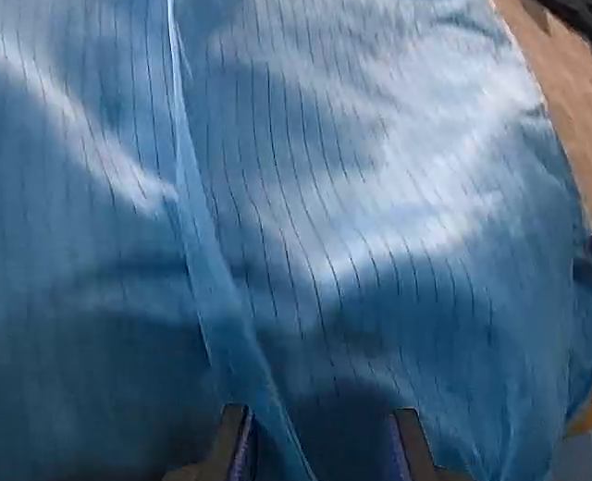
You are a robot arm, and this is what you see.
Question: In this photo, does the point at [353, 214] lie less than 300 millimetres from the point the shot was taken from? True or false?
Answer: true

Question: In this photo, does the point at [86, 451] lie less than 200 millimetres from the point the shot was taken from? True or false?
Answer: true

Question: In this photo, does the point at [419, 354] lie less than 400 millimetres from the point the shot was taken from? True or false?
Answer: true

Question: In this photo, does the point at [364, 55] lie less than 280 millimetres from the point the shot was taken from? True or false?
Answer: true

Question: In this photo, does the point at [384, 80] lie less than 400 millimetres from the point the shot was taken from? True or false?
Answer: true

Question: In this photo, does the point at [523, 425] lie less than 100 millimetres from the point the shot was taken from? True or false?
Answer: false

